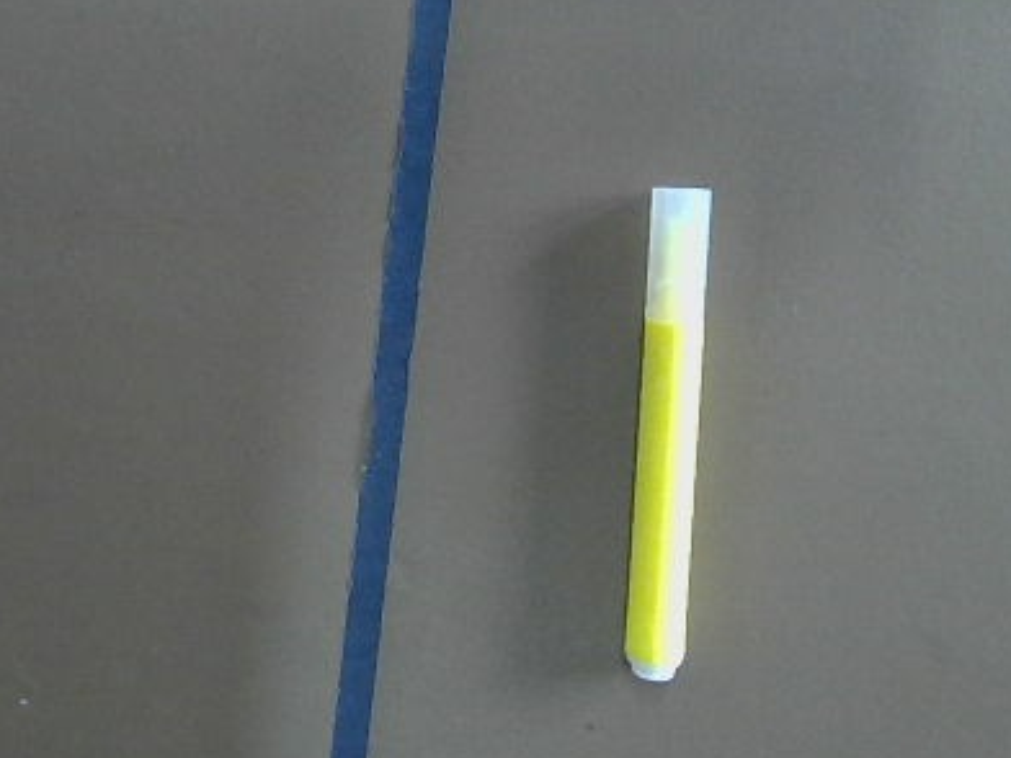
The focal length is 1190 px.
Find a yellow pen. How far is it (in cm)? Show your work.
Location: (679, 238)
Edge pixels: (653, 679), (682, 188)
Span in pixels = √((682 - 653)² + (679 - 188)²) = 492 px
Real span ≈ 13.2 cm
Depth = focal length · real span / span in pixels = 1190 · 13.2 / 492 = 31.9 cm
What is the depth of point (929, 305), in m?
0.321
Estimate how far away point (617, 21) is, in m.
0.316
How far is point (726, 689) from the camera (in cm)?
33.1
